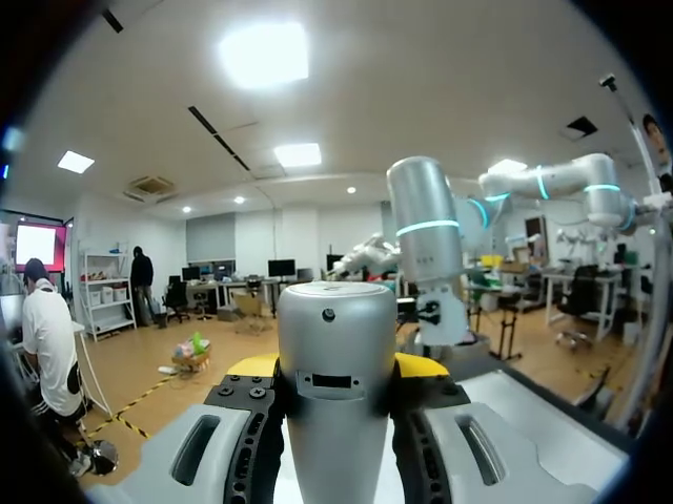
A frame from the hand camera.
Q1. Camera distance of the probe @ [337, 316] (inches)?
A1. 2.8

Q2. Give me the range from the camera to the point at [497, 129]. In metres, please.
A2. 1.941

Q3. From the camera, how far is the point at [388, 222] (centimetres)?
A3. 482.0

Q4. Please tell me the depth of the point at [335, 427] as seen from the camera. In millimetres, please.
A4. 68

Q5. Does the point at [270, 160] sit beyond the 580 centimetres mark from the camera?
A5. no

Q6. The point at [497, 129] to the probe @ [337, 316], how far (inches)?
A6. 125.9

